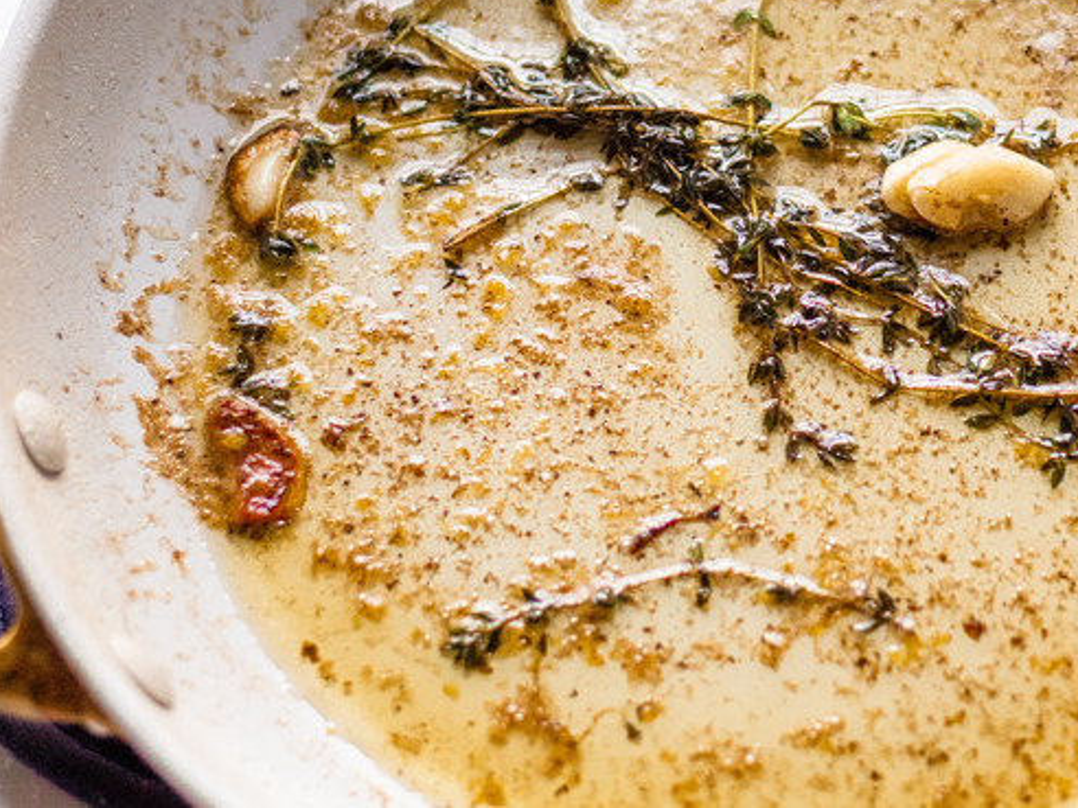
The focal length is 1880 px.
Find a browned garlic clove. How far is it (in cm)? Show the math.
Pixel: (967, 187)
Edges: (884, 185), (1054, 189)
Size in pixels = sqrt((1054 - 884)^2 + (189 - 185)^2) = 170 px
Actual size: about 2.4 cm
Depth = focal length * actual size / size in pixels = 1880 * 2.4 / 170 = 26.5 cm
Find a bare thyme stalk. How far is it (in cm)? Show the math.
Pixel: (612, 594)
Edges: (454, 620), (884, 590)
Size in pixels = sqrt((884 - 454)^2 + (620 - 590)^2) = 431 px
Actual size: about 5.7 cm
Depth = focal length * actual size / size in pixels = 1880 * 5.7 / 431 = 24.9 cm
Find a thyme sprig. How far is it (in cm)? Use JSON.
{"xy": [757, 228], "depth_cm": 26.2}
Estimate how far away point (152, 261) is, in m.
0.27
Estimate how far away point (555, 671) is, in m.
0.25
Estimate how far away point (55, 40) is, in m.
0.25
